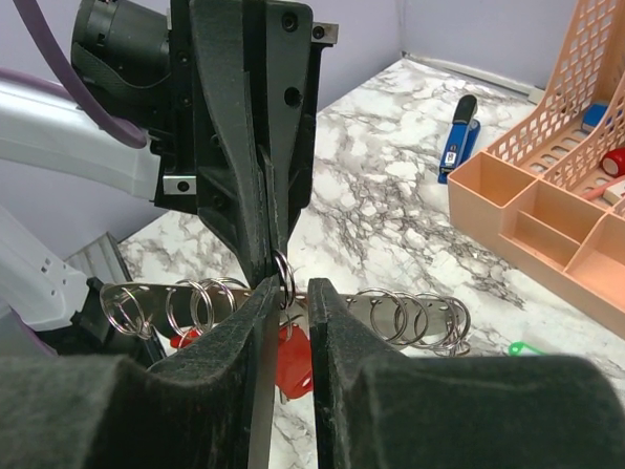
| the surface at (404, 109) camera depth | 77.6 centimeters |
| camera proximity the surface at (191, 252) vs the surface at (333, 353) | The surface at (333, 353) |
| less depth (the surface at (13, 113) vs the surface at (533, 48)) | The surface at (13, 113) |
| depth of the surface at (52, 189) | 68.9 centimeters |
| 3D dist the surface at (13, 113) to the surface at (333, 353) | 30.4 centimeters |
